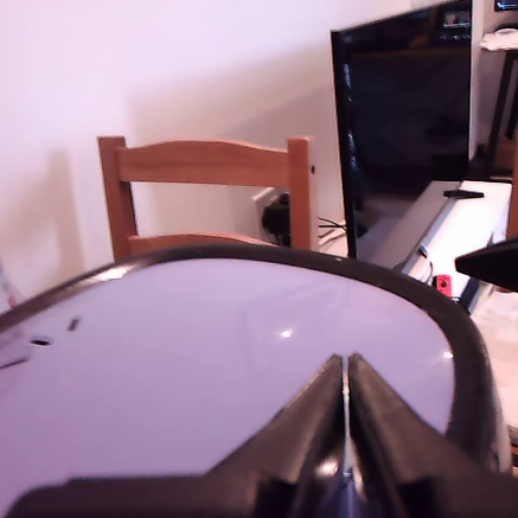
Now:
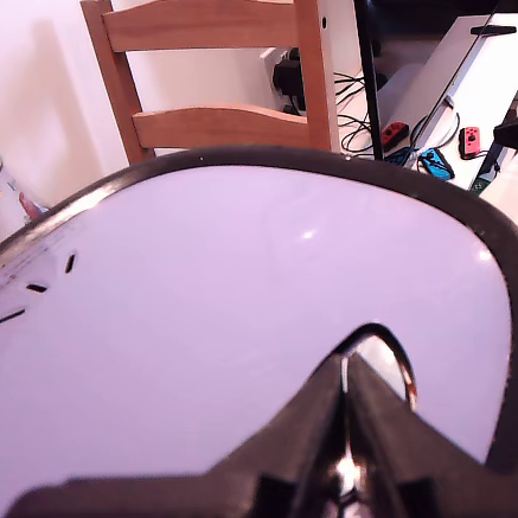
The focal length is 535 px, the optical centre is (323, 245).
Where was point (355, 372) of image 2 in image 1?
on the gripper
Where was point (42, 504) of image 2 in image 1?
on the gripper
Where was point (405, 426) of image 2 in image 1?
on the gripper
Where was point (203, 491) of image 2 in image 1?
on the gripper
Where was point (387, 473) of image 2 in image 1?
on the gripper
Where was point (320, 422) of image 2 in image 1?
on the gripper
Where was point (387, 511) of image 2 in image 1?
on the gripper
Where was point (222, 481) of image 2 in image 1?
on the gripper
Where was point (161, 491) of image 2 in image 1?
on the gripper
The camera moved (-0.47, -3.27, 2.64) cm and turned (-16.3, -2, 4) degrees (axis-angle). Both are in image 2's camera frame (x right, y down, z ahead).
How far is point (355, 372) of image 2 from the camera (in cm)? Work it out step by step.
Same point in image 1: it moves with the camera, so can't triangulate
Depth by eye ≈ 11.9 cm
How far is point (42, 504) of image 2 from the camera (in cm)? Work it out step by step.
Same point in image 1: it moves with the camera, so can't triangulate
Depth by eye ≈ 5.6 cm
